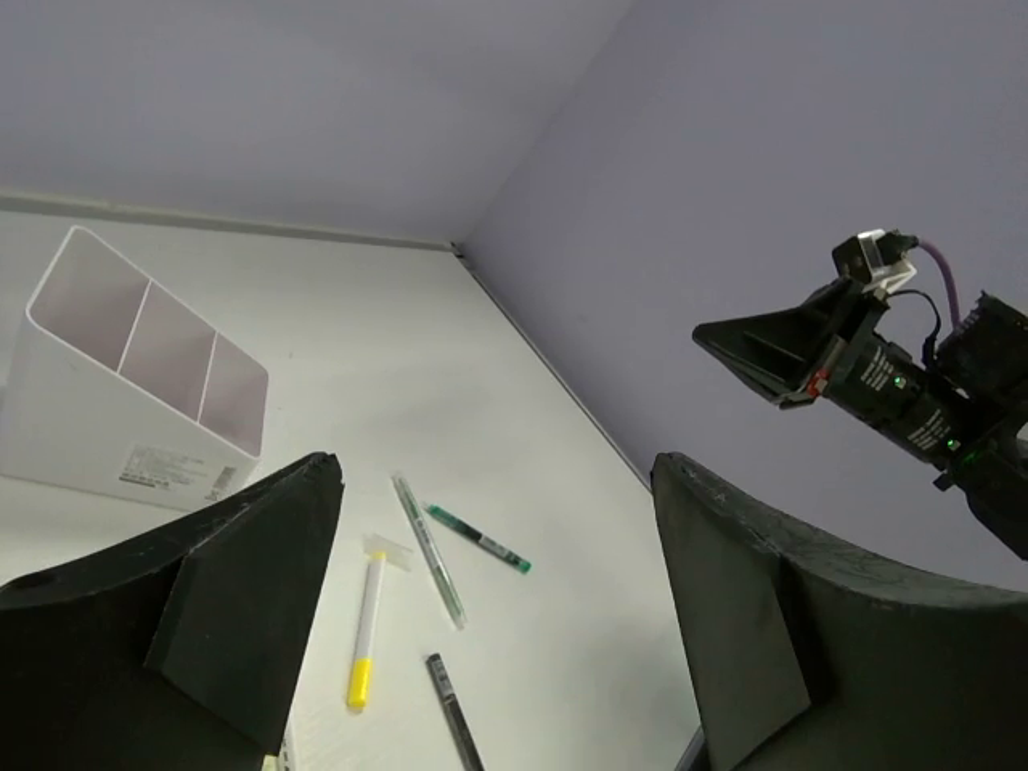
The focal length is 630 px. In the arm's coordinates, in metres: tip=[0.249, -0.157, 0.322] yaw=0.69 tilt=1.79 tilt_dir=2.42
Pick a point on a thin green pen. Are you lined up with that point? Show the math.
Thin green pen: pixel (408, 501)
Spot straight below the gripper: below the image
Error right in the image ≈ 0.100 m
Error up in the image ≈ 0.299 m
Image right, in the arm's axes = (cos(yaw), sin(yaw)) = (cos(0.69), sin(0.69)) = (0.771, 0.637)
Image up, in the arm's axes = (-sin(yaw), cos(yaw)) = (-0.637, 0.771)
Move = error right × image right + error up × image up = 0.100 × (0.771, 0.637) + 0.299 × (-0.637, 0.771) = (-0.113, 0.294) m
Target = tip + move = (0.249, -0.157) + (-0.113, 0.294) = (0.136, 0.137) m
Length of the move = √((-0.113)² + 0.294²) = 0.315 m
Lined up (within 0.02 m)? 0.315 ≥ 0.02, so no
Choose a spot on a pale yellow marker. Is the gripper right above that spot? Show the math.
Pale yellow marker: pixel (383, 553)
Spot straight below the gripper: below the image
Error right in the image ≈ 0.086 m
Error up in the image ≈ 0.232 m
Image right, in the arm's axes = (cos(yaw), sin(yaw)) = (cos(0.69), sin(0.69)) = (0.771, 0.637)
Image up, in the arm's axes = (-sin(yaw), cos(yaw)) = (-0.637, 0.771)
Move = error right × image right + error up × image up = 0.086 × (0.771, 0.637) + 0.232 × (-0.637, 0.771) = (-0.081, 0.234) m
Target = tip + move = (0.249, -0.157) + (-0.081, 0.234) = (0.168, 0.077) m
Length of the move = √((-0.081)² + 0.234²) = 0.248 m
Lined up (within 0.02 m)? 0.248 ≥ 0.02, so no
